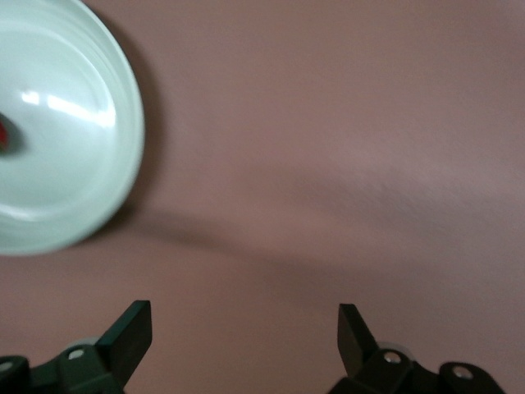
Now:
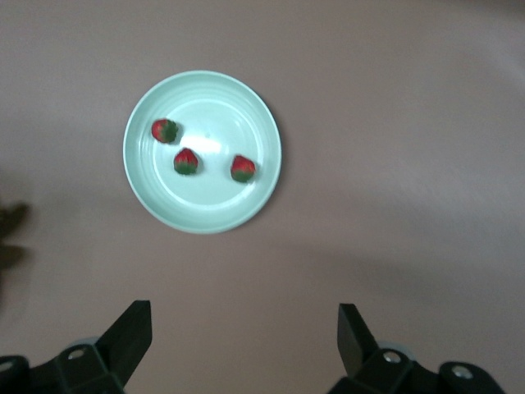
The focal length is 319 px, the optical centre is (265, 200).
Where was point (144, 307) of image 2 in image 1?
on the gripper
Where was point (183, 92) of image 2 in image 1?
out of view
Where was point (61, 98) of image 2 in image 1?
out of view
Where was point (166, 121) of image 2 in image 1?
out of view
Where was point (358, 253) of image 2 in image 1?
[278, 276]
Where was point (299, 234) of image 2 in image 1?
[188, 249]
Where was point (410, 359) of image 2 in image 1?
on the gripper
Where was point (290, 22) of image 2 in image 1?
out of view
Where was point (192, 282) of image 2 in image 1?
[21, 325]
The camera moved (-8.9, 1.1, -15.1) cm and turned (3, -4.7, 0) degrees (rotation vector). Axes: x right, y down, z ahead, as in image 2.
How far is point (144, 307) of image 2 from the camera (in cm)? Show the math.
Match in image 1: it moves with the camera, so can't triangulate
Depth by eye ≈ 14.3 cm
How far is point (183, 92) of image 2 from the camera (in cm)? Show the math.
Match in image 1: out of view, so can't triangulate
Depth by eye ≈ 40.1 cm
